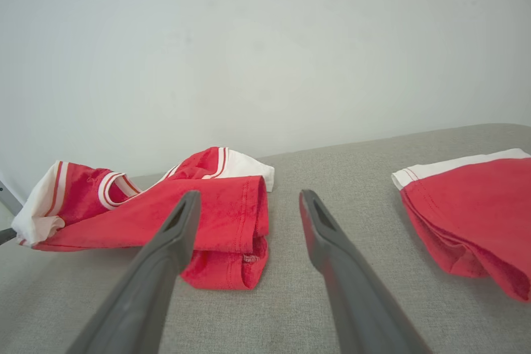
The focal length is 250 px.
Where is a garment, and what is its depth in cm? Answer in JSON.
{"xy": [117, 220], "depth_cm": 29.3}
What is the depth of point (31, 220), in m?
0.275
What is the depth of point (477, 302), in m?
0.190
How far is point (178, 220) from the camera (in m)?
0.090
